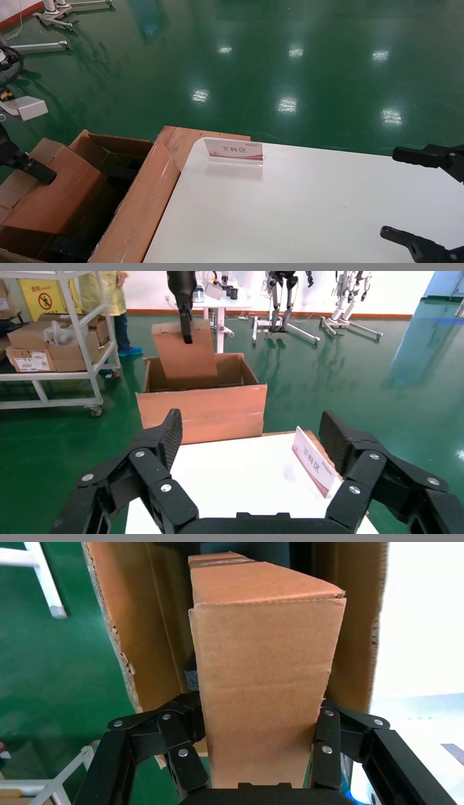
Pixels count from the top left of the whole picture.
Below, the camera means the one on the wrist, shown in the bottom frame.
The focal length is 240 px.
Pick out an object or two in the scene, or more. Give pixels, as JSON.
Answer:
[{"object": "small box", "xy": [263, 674]}]

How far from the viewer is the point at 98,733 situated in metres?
1.432

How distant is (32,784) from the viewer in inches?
42.39
